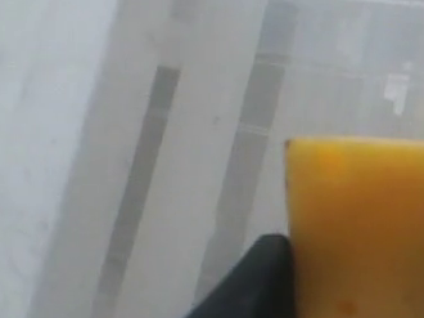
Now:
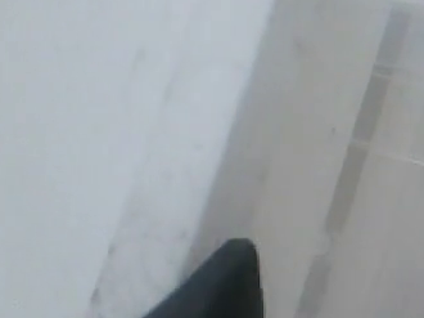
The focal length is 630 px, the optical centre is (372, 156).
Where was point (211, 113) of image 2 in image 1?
[65, 109]
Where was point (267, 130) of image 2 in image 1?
[125, 121]
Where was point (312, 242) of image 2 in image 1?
[205, 227]
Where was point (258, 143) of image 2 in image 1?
[117, 134]
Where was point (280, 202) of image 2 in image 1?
[165, 191]
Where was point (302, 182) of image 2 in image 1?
[188, 170]
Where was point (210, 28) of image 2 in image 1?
[61, 28]
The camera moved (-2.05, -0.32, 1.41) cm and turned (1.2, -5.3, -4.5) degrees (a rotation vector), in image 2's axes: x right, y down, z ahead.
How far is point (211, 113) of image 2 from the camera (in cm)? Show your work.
Match in image 1: (65, 109)
Lens distortion: small
Corrected for the turn = (65, 109) rotated by (-1.2, 5.3, 4.5) degrees = (138, 103)
Shift in x = 138 - 211 = -73 px
Pixels from centre = 138 - 372 = -234 px
Depth = (focal length × move right - pixels from centre × move ahead) / shift = (630 × (-2.05) - (-234) × 1.41) / (-73) = (-1291.5 - (-329.94)) / (-73) = -961.56 / (-73) = 13.2 cm
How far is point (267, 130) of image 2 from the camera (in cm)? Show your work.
Match in image 1: (125, 121)
Lens distortion: small
Corrected for the turn = (125, 121) rotated by (-1.2, 5.3, 4.5) degrees = (193, 119)
Shift in x = 193 - 267 = -74 px
Pixels from centre = 193 - 372 = -179 px
Depth = (focal length × move right - pixels from centre × move ahead) / shift = (630 × (-2.05) - (-179) × 1.41) / (-74) = (-1291.5 - (-252.39)) / (-74) = -1039.11 / (-74) = 14.0 cm
